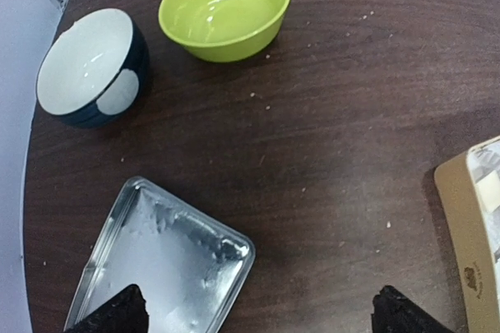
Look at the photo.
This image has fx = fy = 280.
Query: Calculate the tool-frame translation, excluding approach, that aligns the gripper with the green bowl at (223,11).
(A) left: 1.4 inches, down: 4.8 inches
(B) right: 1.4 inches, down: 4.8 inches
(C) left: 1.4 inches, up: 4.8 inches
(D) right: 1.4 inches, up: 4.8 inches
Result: C
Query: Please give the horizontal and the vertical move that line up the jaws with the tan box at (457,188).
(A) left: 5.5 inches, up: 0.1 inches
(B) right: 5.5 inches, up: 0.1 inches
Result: B
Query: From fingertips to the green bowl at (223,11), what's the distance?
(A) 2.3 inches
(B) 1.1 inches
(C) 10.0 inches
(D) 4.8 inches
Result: C
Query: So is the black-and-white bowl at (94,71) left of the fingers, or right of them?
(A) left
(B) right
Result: A
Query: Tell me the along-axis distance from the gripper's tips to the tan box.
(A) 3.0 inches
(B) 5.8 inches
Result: A
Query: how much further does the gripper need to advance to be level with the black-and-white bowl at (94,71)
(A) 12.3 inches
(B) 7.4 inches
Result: B
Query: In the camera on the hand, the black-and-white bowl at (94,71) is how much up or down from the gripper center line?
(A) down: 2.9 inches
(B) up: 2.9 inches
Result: B
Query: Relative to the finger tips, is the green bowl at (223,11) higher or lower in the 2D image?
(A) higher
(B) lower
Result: A
